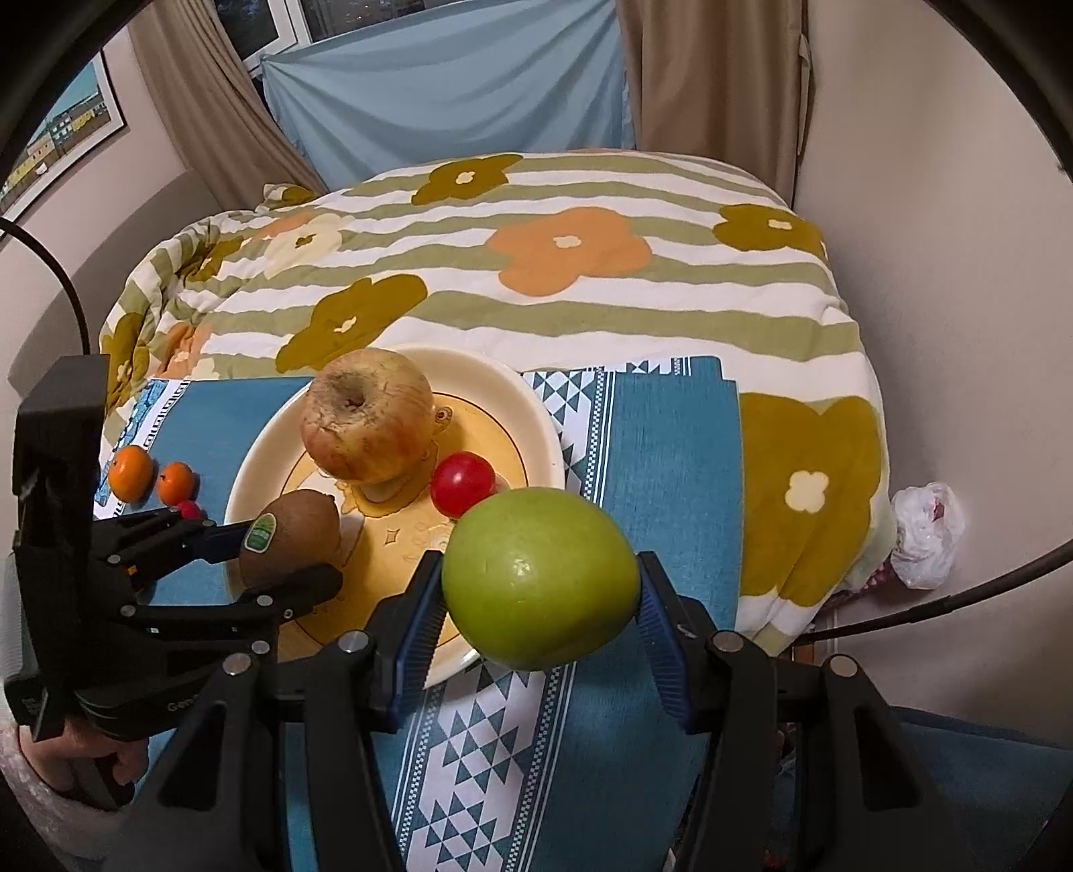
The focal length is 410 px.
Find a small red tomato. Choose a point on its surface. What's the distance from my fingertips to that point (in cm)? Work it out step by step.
Where the fingertips would meet: pixel (541, 571), depth ≈ 12.9 cm
Small red tomato: pixel (463, 476), depth ≈ 19.0 cm
Ahead = object depth − fingertip depth = 19.0 − 12.9 = 6.1 cm
Right of the fingertips ≈ -3.6 cm
Down from the fingertips ≈ -2.8 cm
Total distance = √(ahead² + right² + down²) = √(6.1² + (-3.6)² + (-2.8)²) = 7.6 cm
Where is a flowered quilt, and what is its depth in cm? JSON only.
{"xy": [579, 258], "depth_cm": 62.2}
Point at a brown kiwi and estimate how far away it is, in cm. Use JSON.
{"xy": [296, 531], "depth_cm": 16.6}
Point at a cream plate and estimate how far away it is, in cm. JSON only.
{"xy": [489, 413], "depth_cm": 23.2}
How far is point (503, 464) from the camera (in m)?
0.218
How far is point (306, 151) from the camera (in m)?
1.087
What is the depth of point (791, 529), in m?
0.356
